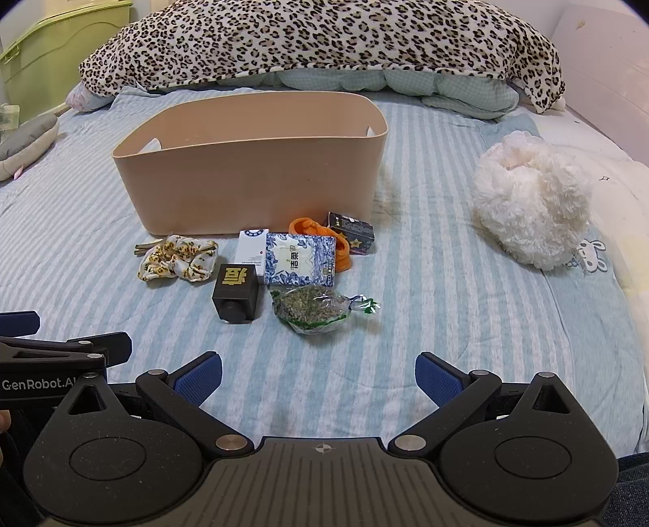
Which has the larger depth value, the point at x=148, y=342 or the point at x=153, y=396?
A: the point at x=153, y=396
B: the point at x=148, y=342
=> B
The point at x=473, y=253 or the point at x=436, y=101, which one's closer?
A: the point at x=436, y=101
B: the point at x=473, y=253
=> B
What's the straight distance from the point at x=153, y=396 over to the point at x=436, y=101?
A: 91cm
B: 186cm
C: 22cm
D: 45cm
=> A
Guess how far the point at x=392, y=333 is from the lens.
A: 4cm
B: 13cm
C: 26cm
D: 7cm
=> C
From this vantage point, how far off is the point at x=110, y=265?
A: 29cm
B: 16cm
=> A
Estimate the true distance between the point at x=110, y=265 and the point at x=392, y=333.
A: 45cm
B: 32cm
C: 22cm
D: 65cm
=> B
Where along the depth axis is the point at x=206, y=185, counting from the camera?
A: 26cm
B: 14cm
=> A
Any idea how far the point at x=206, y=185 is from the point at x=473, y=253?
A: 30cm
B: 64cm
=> A
